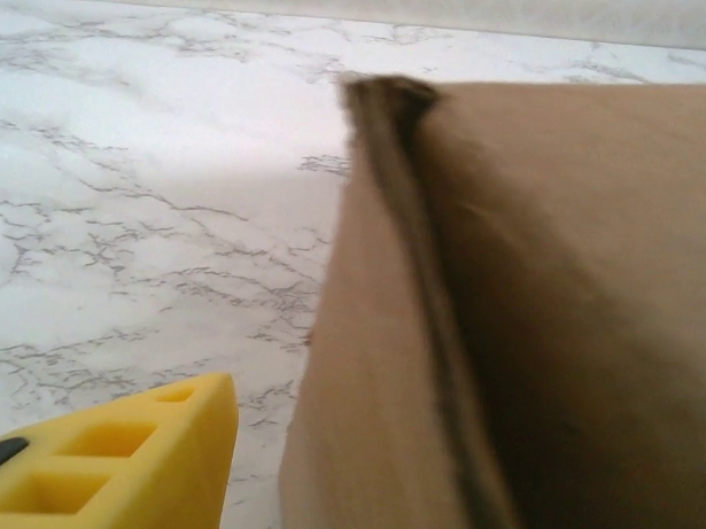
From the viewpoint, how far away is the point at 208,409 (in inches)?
3.09

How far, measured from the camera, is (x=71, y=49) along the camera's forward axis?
277 mm

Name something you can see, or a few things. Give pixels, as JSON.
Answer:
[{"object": "raised cardboard wall", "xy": [521, 319]}]

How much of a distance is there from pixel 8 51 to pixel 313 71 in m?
0.187

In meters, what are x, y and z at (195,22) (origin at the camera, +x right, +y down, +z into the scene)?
(-0.115, -0.176, 0.320)

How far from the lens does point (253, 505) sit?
156 mm

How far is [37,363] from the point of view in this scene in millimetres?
168

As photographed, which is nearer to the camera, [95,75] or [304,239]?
[304,239]

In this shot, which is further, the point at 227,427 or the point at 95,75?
the point at 95,75

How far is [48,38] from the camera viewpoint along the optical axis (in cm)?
27.9

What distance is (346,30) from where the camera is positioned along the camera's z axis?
0.352 metres

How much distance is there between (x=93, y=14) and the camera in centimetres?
30.3

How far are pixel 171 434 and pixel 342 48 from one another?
1.078 ft

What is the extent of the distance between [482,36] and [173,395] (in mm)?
407

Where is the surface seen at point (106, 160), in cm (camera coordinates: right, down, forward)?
(-12.9, -5.5, 23.1)

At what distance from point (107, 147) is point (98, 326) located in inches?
4.25

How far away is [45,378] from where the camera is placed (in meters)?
0.166

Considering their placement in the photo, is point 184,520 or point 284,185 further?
point 284,185
